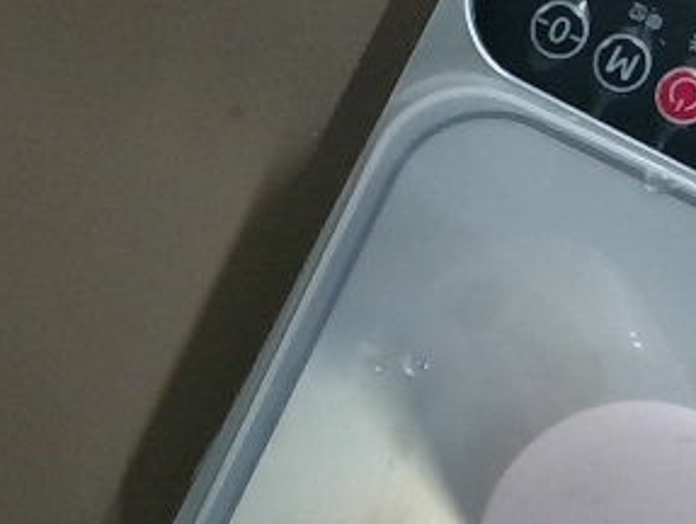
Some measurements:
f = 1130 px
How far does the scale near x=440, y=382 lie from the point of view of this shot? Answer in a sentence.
From the lens, the scale near x=440, y=382 is about 223 mm away.
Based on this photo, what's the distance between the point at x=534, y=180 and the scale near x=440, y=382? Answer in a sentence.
The 3D distance between the point at x=534, y=180 and the scale near x=440, y=382 comes to 44 mm.
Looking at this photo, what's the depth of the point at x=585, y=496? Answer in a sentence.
The point at x=585, y=496 lies at roughly 184 mm from the camera.
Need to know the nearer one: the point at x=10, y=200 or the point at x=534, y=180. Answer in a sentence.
Between the point at x=10, y=200 and the point at x=534, y=180, the lens is nearest to the point at x=534, y=180.
